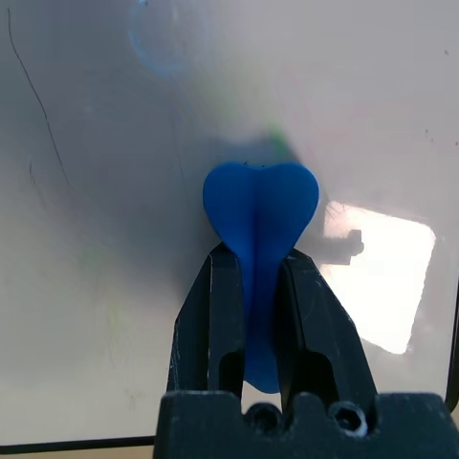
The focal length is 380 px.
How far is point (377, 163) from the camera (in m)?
0.119
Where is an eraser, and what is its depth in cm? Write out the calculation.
Location: (259, 215)
Endpoints: (261, 166), (261, 390)
Apparent span = 390 - 166 = 224 px
Actual span ≈ 6.6 cm
Depth = focal length * actual span / apparent span = 380 * 6.6 / 224 = 11.2 cm
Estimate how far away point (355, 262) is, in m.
0.134
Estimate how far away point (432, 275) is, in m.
0.138
